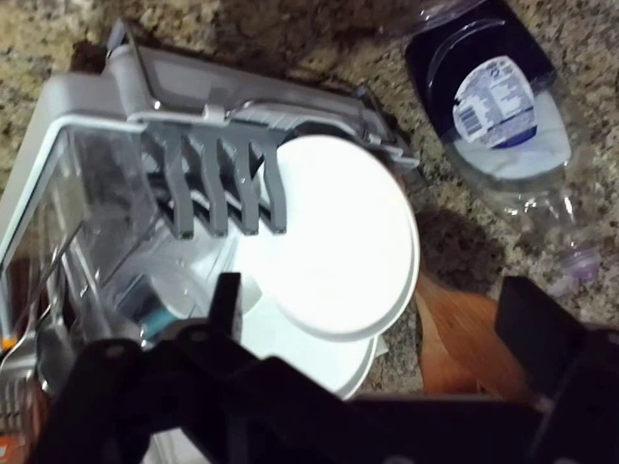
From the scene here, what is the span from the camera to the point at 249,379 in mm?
91

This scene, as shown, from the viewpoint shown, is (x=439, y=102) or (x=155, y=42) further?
(x=439, y=102)

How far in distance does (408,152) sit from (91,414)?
0.47 meters

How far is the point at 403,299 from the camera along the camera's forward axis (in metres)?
0.43

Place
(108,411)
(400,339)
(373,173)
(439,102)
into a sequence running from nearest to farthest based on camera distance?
(108,411)
(373,173)
(439,102)
(400,339)

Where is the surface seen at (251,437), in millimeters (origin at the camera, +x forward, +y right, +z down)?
(98, -12, 43)

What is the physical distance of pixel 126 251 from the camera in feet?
1.21

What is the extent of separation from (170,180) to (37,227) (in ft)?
0.35

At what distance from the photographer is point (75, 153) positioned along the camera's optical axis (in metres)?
0.30

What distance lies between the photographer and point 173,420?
113mm

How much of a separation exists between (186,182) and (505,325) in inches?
11.83

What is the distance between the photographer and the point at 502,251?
0.52 meters

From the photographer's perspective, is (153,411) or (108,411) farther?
(153,411)

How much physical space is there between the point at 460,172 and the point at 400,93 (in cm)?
13.8

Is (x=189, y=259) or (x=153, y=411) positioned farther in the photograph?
(x=189, y=259)

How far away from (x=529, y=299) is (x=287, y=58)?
0.35 m

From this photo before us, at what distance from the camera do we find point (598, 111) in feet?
1.53

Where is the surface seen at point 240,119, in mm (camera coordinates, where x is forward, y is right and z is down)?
(351, -51, -84)

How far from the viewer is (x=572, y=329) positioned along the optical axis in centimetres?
13.0

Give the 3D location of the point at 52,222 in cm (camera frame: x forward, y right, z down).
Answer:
(33.9, -18.9, -0.7)

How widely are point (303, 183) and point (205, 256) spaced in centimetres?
12.3

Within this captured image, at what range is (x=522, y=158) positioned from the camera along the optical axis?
456 mm

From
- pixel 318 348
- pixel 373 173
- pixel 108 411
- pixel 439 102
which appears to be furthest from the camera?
pixel 318 348
